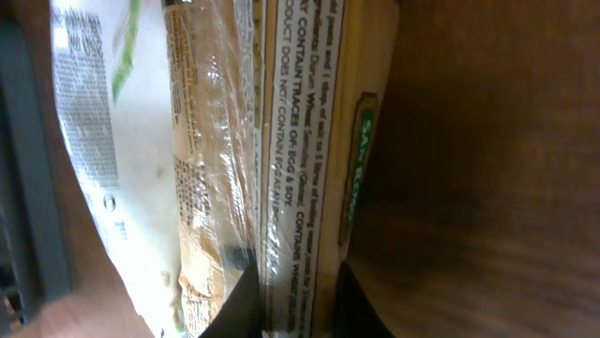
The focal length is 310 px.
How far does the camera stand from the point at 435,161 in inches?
3.32

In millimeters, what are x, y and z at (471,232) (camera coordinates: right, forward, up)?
(47, 82, -17)

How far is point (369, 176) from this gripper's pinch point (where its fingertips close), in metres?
0.040

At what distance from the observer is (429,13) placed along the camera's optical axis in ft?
0.260

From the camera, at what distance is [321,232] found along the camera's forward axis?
2.63 inches

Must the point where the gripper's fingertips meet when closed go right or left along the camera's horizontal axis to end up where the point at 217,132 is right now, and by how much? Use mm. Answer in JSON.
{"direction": "left", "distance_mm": 23}

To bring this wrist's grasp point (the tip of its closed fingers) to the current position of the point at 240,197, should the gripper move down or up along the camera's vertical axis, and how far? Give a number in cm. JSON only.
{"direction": "up", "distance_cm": 2.6}

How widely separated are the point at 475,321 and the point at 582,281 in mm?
28

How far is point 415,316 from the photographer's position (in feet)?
0.315

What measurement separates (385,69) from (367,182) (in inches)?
1.62

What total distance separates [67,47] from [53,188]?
0.315m

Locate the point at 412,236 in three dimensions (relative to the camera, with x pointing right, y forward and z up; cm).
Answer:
(3.5, 9.2, -2.1)

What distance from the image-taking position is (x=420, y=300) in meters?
0.094

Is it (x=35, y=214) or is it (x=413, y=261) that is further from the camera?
(x=35, y=214)

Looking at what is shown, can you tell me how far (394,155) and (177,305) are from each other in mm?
120

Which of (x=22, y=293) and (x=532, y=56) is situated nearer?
(x=532, y=56)

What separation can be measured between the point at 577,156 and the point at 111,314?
1.164ft

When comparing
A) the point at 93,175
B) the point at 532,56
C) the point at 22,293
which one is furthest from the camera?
the point at 22,293

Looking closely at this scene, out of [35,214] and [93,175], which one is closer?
[93,175]

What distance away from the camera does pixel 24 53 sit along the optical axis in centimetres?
31.6

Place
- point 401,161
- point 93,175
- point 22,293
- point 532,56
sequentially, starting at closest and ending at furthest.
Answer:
point 532,56 < point 401,161 < point 93,175 < point 22,293

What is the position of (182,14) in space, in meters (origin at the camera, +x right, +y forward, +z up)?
(-0.035, 0.091, 0.046)

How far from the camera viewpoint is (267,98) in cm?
6.2

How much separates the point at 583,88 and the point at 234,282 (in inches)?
3.93

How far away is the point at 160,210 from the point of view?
131 millimetres

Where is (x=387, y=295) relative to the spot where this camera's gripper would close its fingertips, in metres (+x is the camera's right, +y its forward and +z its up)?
(0.030, 0.006, -0.007)

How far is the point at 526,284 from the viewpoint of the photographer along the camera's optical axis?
7.6cm
